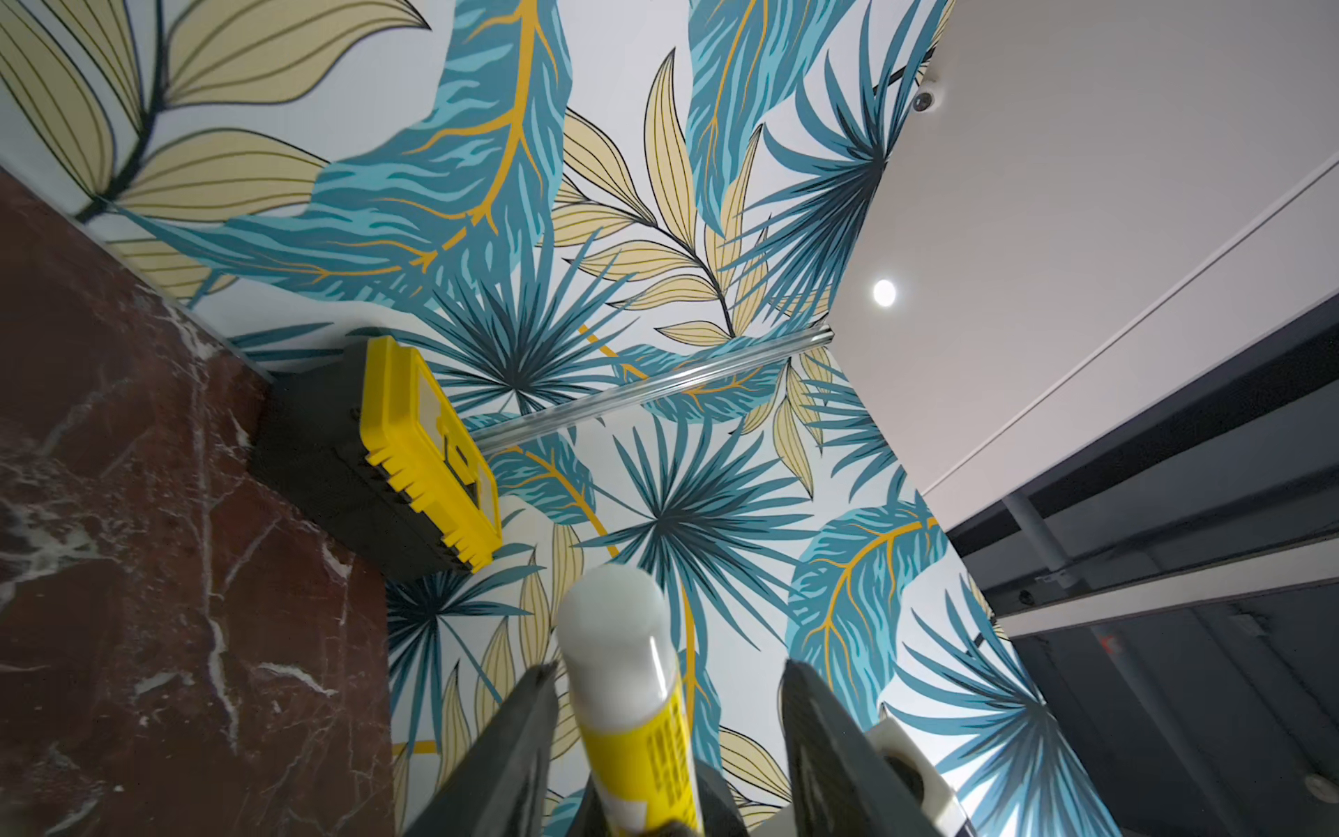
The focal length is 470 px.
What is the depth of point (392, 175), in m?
0.502
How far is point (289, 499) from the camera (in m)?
0.572
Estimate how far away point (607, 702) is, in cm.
9.0
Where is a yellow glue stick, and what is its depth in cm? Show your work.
Position in the image: (616, 646)
Opposite edges: (573, 710), (681, 692)
Apparent size = √((681 - 573)² + (710 - 692)²) = 109 px
Real size ≈ 2.2 cm
Distance from the camera = focal length · real size / apparent size = 470 · 2.2 / 109 = 9.5 cm
